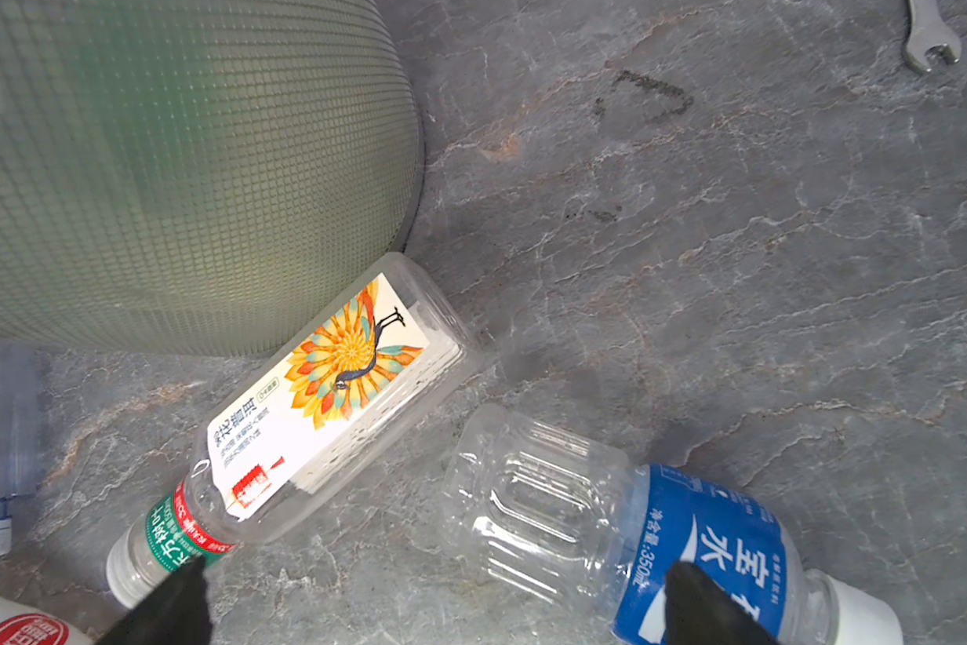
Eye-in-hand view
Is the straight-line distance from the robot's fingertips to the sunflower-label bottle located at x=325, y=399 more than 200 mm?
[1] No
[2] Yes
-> 1
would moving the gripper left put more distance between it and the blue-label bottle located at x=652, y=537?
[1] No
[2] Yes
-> 2
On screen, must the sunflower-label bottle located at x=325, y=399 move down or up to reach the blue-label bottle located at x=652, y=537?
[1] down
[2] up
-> 1
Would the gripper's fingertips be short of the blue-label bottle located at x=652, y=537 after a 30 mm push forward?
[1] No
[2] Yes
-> 2
